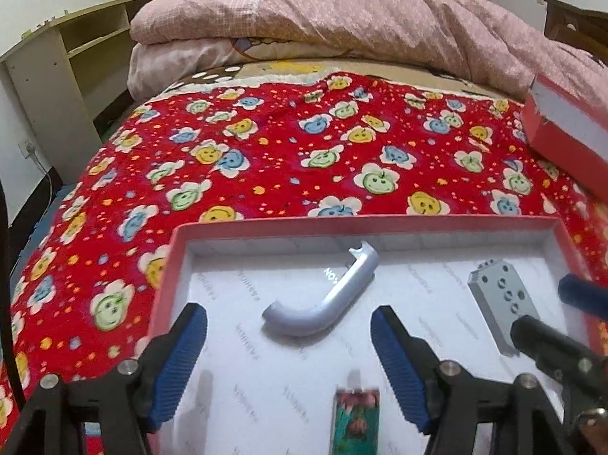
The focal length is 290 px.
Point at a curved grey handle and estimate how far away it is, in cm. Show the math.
Pixel: (336, 303)
Edge pixels: (276, 332), (378, 260)
Span in the image = √((378 - 276)² + (332 - 260)²) = 125 px
Physical span ≈ 7.0 cm
Depth = focal length × physical span / span in the image = 290 × 7.0 / 125 = 16.2 cm
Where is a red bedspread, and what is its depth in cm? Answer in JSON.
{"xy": [280, 156], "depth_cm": 27.1}
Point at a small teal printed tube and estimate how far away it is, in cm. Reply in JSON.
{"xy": [354, 450], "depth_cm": 11.0}
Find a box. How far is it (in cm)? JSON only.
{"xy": [394, 222], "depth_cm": 16.3}
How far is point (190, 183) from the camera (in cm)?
24.7
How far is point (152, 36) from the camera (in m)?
0.501
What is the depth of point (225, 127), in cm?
31.1
